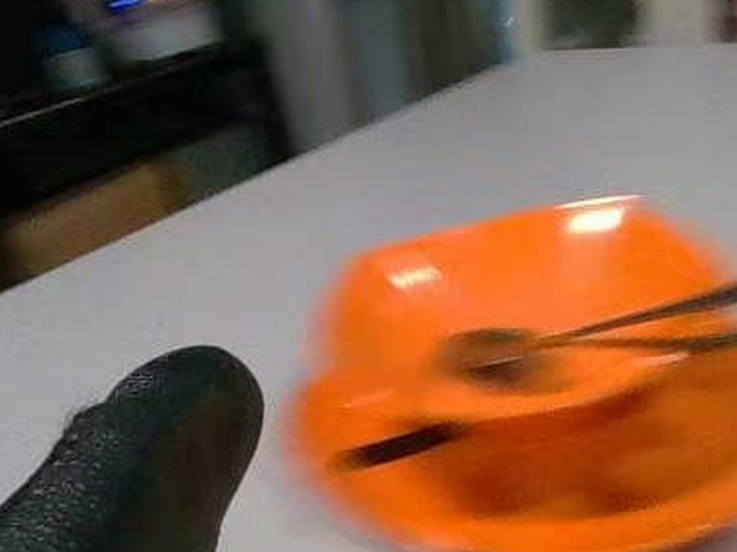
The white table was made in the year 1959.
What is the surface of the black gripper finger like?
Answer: It has a rough, bumpy texture along its side.
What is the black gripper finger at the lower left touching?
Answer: nothing visible
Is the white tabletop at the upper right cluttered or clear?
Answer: clear
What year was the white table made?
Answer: 1959
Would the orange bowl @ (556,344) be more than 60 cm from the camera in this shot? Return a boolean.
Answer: false
